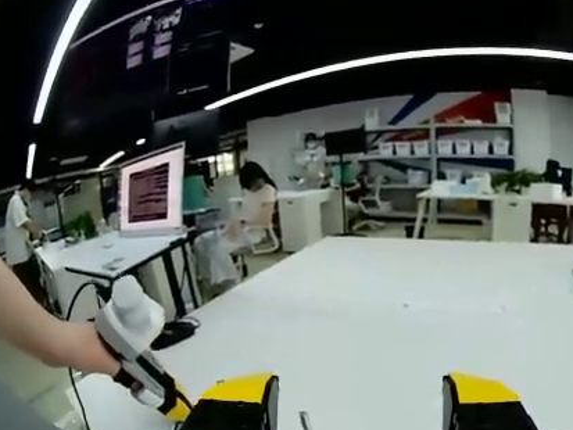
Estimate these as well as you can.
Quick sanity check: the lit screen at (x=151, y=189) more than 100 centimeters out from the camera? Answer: No.
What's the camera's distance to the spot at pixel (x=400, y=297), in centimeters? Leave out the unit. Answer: 63.2
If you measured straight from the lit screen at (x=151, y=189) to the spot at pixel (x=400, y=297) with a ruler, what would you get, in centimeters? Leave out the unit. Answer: 76.1
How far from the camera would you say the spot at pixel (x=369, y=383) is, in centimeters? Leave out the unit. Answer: 36.5
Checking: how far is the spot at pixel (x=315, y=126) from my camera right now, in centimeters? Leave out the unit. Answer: 630.7
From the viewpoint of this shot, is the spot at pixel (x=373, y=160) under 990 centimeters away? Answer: Yes.
